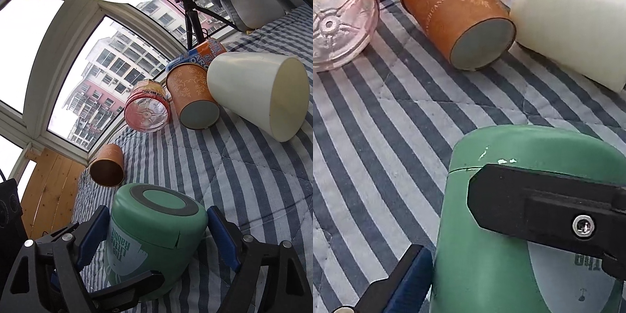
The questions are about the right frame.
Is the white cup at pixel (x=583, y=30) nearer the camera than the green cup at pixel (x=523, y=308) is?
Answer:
No
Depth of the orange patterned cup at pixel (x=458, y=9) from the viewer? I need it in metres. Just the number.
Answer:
0.200
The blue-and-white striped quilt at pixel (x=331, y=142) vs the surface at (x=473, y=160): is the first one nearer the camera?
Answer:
No
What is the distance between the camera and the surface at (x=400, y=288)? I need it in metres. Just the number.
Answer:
0.090
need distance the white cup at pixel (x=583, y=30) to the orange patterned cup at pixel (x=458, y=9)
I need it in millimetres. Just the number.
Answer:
84
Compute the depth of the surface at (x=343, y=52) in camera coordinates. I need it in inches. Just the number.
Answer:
9.5
